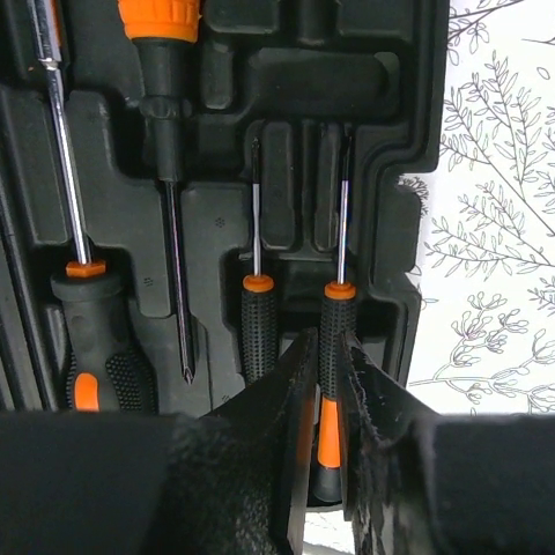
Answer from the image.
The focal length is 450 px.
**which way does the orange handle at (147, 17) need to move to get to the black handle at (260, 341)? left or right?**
Right

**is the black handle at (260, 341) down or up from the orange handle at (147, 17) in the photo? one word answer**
Down

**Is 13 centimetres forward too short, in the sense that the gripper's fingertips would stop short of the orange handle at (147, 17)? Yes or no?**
No

